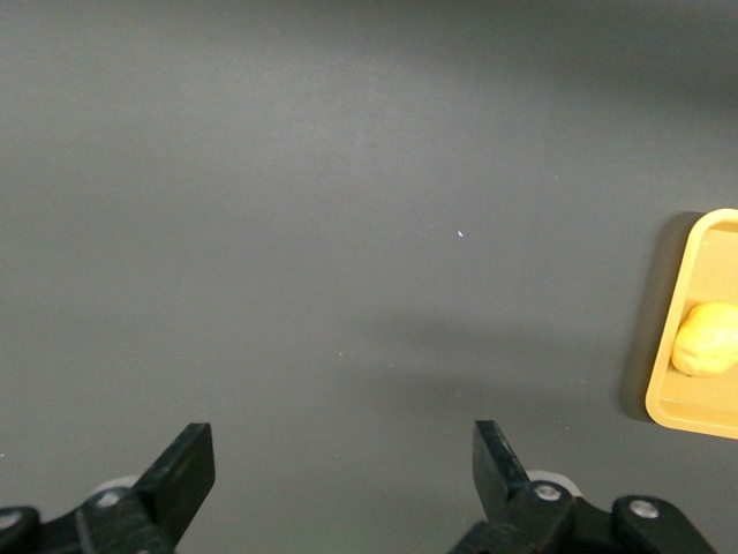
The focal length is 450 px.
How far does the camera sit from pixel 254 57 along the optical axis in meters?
0.529

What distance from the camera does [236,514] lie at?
636 millimetres

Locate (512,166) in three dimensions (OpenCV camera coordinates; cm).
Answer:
(16.5, -13.6, 52.6)

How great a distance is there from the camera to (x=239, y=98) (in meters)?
0.538

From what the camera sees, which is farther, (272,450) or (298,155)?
(272,450)

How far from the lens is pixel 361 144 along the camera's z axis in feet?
1.758

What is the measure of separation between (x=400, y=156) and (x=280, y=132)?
0.149 m

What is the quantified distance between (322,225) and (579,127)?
1.060 ft

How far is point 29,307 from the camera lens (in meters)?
0.608

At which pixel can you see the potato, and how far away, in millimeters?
(705, 337), 493 millimeters

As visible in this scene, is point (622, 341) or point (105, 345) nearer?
point (622, 341)

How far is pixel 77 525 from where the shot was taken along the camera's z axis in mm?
97

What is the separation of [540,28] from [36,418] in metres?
0.838

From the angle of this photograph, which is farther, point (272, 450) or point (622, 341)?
point (272, 450)

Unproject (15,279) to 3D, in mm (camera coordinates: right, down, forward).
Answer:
(-485, -3, 602)

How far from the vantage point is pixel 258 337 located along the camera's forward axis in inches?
23.14

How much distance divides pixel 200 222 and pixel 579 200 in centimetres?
46.7

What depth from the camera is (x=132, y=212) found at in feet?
1.882

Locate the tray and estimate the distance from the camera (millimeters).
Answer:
[687, 406], 551 millimeters
